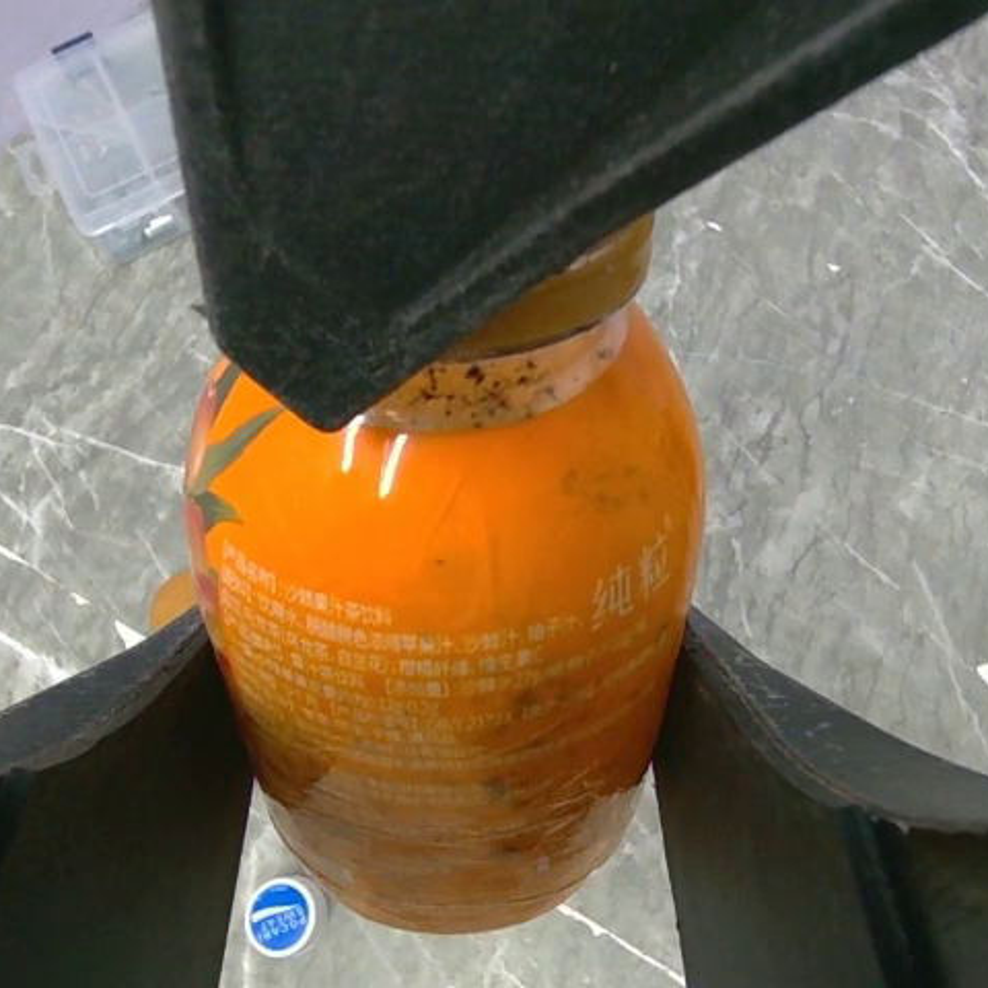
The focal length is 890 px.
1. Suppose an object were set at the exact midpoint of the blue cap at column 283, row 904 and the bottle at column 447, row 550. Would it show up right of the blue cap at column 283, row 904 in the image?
yes
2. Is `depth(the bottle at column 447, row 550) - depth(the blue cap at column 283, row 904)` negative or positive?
negative
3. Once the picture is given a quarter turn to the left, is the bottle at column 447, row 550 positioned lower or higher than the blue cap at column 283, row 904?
higher
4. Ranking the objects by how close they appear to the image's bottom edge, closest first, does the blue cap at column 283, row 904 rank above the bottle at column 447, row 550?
yes
